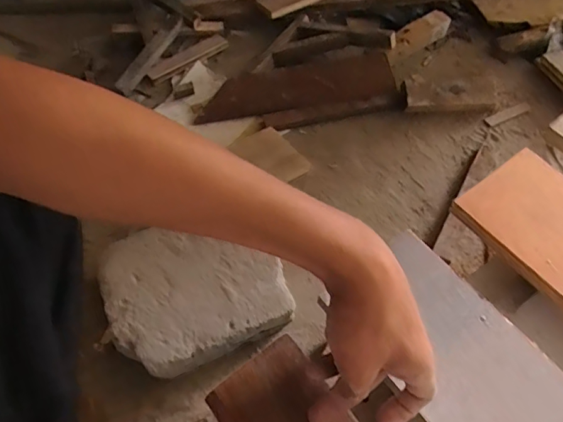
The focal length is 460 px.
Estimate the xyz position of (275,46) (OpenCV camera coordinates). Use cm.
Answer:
(-1.2, -33.3, 92.8)

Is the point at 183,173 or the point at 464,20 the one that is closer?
the point at 183,173

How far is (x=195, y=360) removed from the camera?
0.59 m

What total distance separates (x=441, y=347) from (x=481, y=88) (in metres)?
0.63

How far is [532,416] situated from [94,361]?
0.55m

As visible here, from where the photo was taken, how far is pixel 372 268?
0.27 metres

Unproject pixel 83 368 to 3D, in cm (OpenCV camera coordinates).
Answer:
(-27.5, 21.8, 63.7)

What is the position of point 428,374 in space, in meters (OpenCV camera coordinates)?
(0.096, 0.107, 0.301)

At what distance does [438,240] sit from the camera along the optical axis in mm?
703

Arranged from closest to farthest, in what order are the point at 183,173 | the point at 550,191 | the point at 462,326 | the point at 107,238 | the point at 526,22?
the point at 183,173, the point at 462,326, the point at 550,191, the point at 107,238, the point at 526,22

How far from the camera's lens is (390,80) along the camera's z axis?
0.85 m

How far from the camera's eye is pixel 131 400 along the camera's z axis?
0.61 metres

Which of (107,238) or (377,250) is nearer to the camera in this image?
(377,250)

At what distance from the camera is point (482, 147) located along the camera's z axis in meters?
0.81

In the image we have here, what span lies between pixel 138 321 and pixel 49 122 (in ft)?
1.41

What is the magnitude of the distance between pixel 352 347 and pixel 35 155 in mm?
208

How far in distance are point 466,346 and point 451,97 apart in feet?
1.90

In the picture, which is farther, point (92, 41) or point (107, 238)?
point (92, 41)

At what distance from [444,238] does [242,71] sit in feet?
1.59

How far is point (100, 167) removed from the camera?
0.784ft

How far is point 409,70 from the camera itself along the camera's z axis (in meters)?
0.93

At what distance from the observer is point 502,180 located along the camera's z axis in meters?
0.46

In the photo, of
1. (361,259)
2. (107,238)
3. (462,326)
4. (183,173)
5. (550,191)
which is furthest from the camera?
(107,238)
